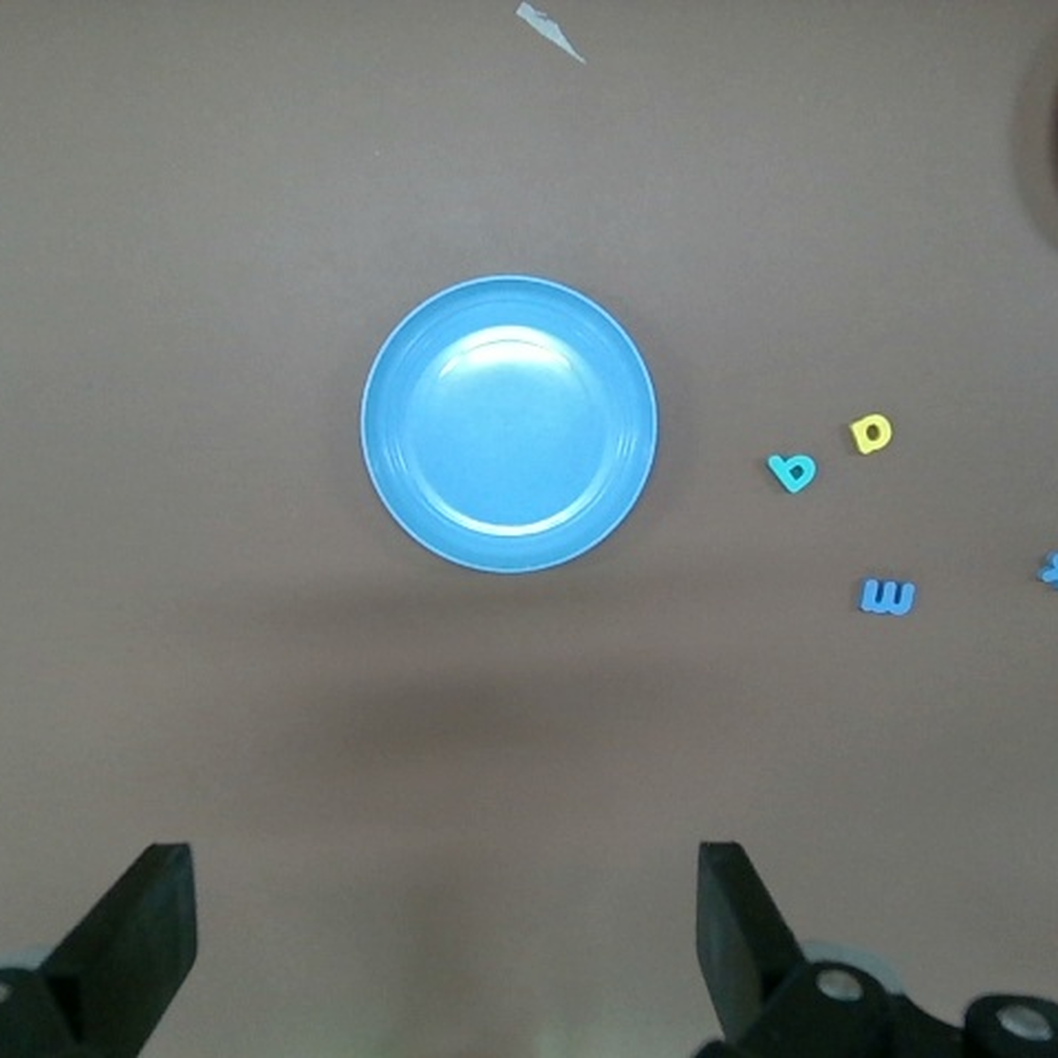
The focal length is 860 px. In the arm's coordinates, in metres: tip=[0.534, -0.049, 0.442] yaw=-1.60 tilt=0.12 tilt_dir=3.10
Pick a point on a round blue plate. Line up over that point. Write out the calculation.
Round blue plate: at (508, 417)
Where the gripper would land: (488, 499)
Offset right in the image ≈ 0.014 m
Offset up in the image ≈ 0.055 m
Image right, in the arm's axes = (cos(yaw), sin(yaw)) = (cos(-1.60), sin(-1.60)) = (-0.029, -1.000)
Image up, in the arm's axes = (-sin(yaw), cos(yaw)) = (1.000, -0.029)
Move = offset right × image right + offset up × image up = 0.014 × (-0.029, -1.000) + 0.055 × (1.000, -0.029) = (0.055, -0.016) m
New position = tip + move = (0.534, -0.049) + (0.055, -0.016) = (0.589, -0.065) m
Length of the move = √(0.055² + (-0.016)²) = 0.057 m
Lined up already (within 0.02 m)? 0.057 ≥ 0.02, so no
